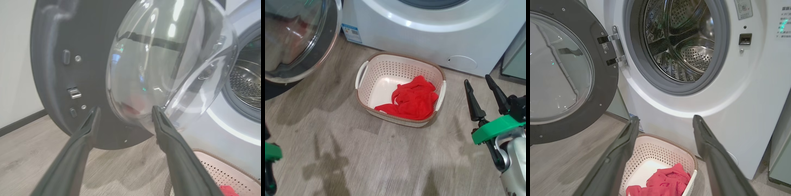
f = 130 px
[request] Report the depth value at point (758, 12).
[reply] 22.5 centimeters
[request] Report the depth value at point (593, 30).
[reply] 41.3 centimeters
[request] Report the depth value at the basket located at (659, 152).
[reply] 56.2 centimeters
